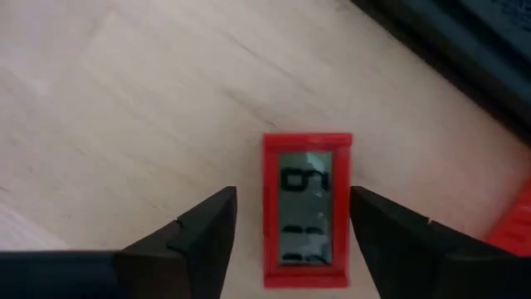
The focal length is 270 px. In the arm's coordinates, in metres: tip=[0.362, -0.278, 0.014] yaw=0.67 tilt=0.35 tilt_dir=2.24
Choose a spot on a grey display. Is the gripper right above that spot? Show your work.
Grey display: pixel (307, 207)
Spot straight below the gripper: (293, 197)
Gap right in the image ≈ 0.005 m
Gap up in the image ≈ -0.002 m
Image right, in the arm's axes = (cos(yaw), sin(yaw)) = (cos(0.67), sin(0.67)) = (0.784, 0.621)
Image up, in the arm's axes = (-sin(yaw), cos(yaw)) = (-0.621, 0.784)
Move = gap right * image right + gap up * image up = 0.005 * (0.784, 0.621) + (-0.002) * (-0.621, 0.784) = (0.005, 0.002) m
Target = tip + move = (0.362, -0.278) + (0.005, 0.002) = (0.367, -0.276) m
Length of the move = sqrt(0.005^2 + 0.002^2) = 0.005 m
Lined up (within 0.02 m)? 0.005 < 0.02, so yes
